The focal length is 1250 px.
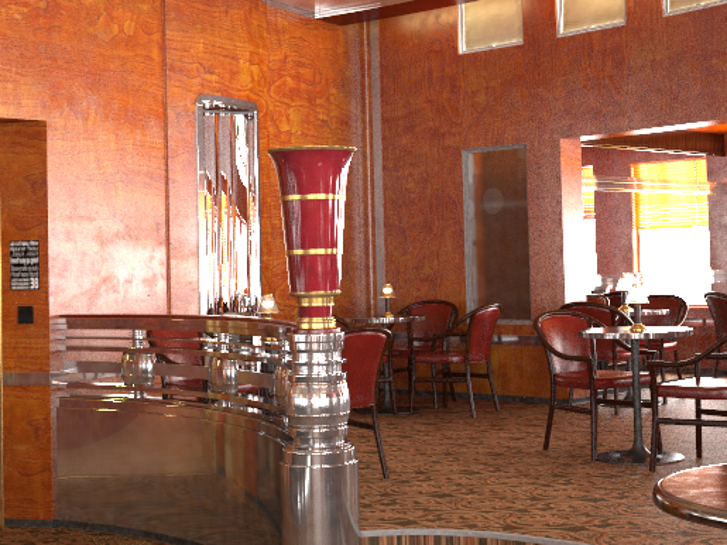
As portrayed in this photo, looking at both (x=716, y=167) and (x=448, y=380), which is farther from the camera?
(x=716, y=167)

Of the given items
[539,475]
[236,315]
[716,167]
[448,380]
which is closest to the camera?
[539,475]

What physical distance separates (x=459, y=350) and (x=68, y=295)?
123 inches

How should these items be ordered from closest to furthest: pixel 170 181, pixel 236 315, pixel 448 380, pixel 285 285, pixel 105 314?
pixel 236 315, pixel 105 314, pixel 170 181, pixel 448 380, pixel 285 285

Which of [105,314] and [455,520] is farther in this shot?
[105,314]

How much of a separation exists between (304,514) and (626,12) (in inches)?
211

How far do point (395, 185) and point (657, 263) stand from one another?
236 cm

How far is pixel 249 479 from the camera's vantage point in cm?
639

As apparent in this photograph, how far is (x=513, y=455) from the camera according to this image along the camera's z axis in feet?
24.0

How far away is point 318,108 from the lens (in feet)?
33.6

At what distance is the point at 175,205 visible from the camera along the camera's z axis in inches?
339

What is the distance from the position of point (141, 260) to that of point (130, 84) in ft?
3.85

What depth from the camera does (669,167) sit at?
11.0 meters

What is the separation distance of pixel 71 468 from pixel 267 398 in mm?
1768

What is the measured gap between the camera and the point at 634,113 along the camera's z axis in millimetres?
9080

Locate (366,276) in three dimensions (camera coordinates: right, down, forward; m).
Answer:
(0.03, 0.03, 10.86)

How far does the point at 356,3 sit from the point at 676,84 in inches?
105

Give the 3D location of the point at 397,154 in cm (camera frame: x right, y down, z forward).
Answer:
(29, -102, 1073)

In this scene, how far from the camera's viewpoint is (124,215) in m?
8.22

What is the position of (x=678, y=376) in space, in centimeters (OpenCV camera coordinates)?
(252, 83, 1001)

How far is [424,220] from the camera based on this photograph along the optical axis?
416 inches

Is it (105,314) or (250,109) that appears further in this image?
(250,109)

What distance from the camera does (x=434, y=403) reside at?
31.7 ft
